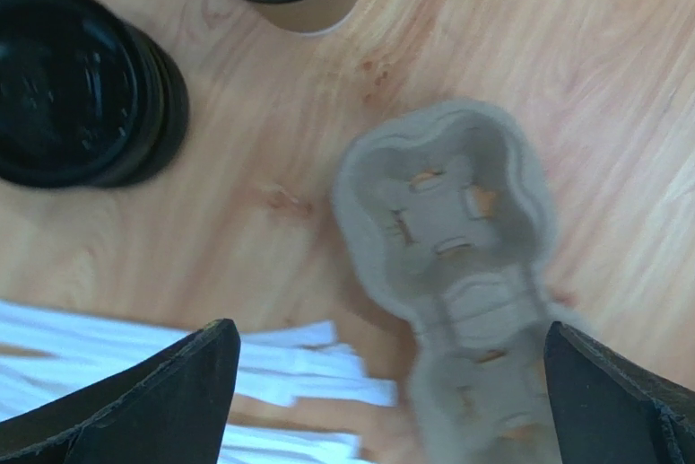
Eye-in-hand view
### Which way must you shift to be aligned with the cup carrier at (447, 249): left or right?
right

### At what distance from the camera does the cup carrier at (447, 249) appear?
33.6cm

